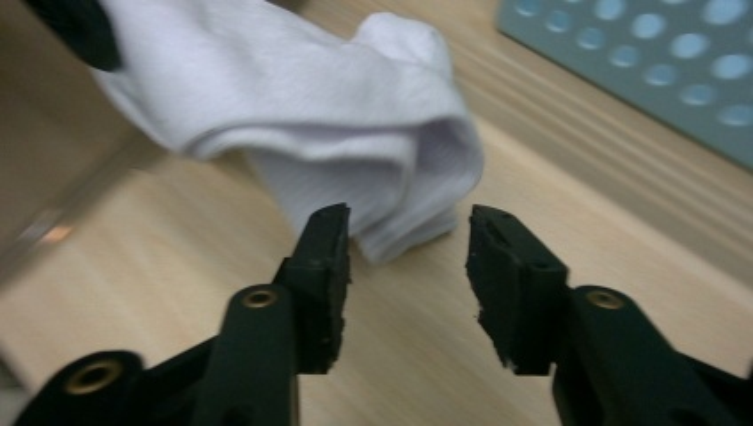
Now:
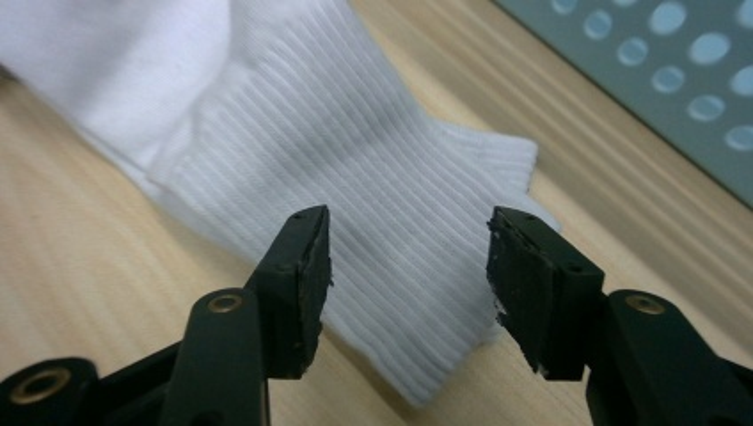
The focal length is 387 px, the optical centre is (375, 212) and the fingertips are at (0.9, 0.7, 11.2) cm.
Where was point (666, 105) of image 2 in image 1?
[663, 96]
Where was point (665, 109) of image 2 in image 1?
[662, 99]
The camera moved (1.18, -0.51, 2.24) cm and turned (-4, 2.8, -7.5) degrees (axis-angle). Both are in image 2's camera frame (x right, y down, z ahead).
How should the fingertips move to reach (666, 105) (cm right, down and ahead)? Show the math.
Same point in image 1: (663, 96)
Lens distortion: small
Corrected for the turn = (663, 96) rotated by (4, -2.8, 7.5) degrees = (654, 108)
Parallax in x = 654 - 666 = -12 px
Pixels from centre = 654 - 375 = 279 px
Depth = (focal length * move right - pixels from centre * move ahead) / parallax = (387 * 1.18 - 279 * 2.24) / (-12) = (456.66 - 624.96) / (-12) = -168.3 / (-12) = 14.0 cm
Right of the camera = (x - centre x) * depth / focal length = (666 - 375) * 14.0 / 387 = 10.5 cm
Down from the camera = (y - centre y) * depth / focal length = (105 - 212) * 14.0 / 387 = -3.9 cm
From the fingertips = (right, down, depth) - fingertips = (10.5, -3.9, 14.0) - (0.9, 0.7, 11.2) = (9.6, -4.6, 2.8) cm
Between the fingers? no
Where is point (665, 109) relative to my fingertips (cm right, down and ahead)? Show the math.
Same point in image 1: (662, 99)
Lens distortion: small, but there's too little parallax to triangulate reliably
Depth: about 13.8 cm
Right of the camera = (x - centre x) * depth / focal length = (665 - 375) * 13.8 / 387 = 10.3 cm
Down from the camera = (y - centre y) * depth / focal length = (109 - 212) * 13.8 / 387 = -3.7 cm
From the fingertips = (right, down, depth) - fingertips = (10.3, -3.7, 13.8) - (0.9, 0.7, 11.2) = (9.4, -4.4, 2.6) cm
Between the fingers? no
